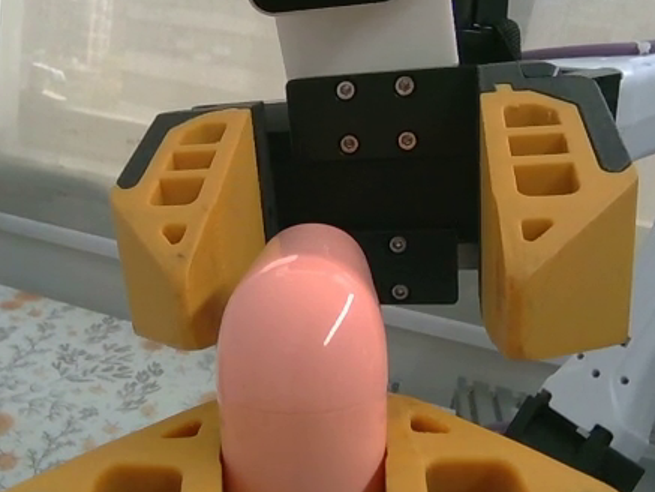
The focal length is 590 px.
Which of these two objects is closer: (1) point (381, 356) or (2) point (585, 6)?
(1) point (381, 356)

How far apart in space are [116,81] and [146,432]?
81.6 cm

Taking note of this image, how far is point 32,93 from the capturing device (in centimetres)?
82.5

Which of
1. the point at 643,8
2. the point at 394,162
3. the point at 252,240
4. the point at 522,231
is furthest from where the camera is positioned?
the point at 643,8

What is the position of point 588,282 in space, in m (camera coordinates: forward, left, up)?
(0.098, -0.042, -0.006)

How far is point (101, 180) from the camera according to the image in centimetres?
84.4

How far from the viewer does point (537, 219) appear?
0.098 meters

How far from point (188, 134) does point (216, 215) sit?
1.31 inches

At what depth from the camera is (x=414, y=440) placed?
7.9 cm

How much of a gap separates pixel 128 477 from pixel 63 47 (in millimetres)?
866

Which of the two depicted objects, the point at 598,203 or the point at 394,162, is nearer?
the point at 598,203

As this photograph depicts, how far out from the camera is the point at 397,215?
0.170 meters

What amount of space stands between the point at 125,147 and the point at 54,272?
0.232 metres

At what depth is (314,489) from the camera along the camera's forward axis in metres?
0.066

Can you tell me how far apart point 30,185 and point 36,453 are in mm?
499

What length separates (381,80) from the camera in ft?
0.508

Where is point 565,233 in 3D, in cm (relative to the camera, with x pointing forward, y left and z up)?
(9.4, -3.7, 0.2)

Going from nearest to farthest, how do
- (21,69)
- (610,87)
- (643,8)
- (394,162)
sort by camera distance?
1. (394,162)
2. (610,87)
3. (643,8)
4. (21,69)

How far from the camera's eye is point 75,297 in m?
0.889

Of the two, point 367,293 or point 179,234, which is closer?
point 367,293

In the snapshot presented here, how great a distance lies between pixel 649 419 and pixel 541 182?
37.4cm

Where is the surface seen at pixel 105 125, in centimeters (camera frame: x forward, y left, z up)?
(82.4, 31.9, 17.4)

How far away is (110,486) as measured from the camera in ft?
0.220
